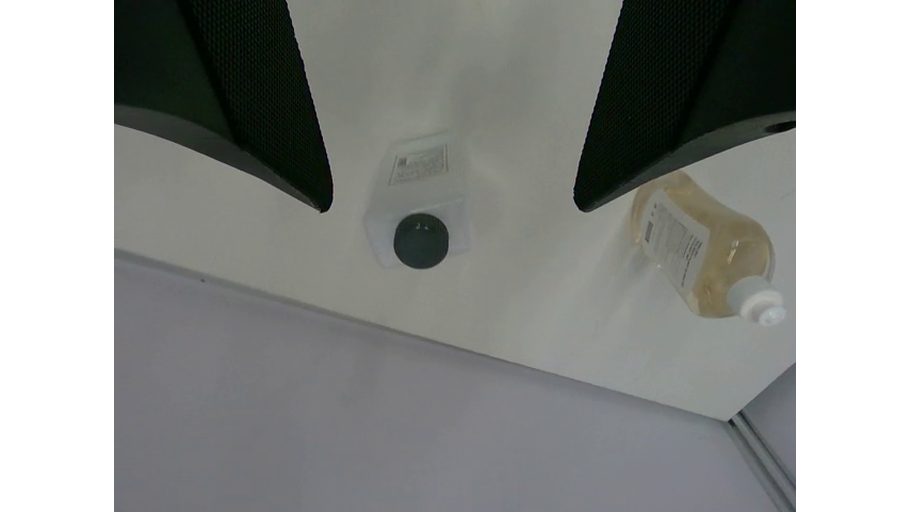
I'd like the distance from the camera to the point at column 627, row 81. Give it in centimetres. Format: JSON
{"value_cm": 10.7}
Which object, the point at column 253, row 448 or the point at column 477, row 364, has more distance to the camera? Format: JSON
{"value": "point at column 477, row 364"}
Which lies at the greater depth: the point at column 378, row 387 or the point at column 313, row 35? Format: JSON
{"value": "point at column 378, row 387"}
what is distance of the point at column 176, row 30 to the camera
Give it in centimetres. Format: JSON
{"value_cm": 6.6}
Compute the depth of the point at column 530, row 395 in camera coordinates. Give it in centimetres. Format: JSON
{"value_cm": 54.2}
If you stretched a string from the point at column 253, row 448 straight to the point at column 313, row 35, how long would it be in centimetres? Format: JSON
{"value_cm": 36.2}
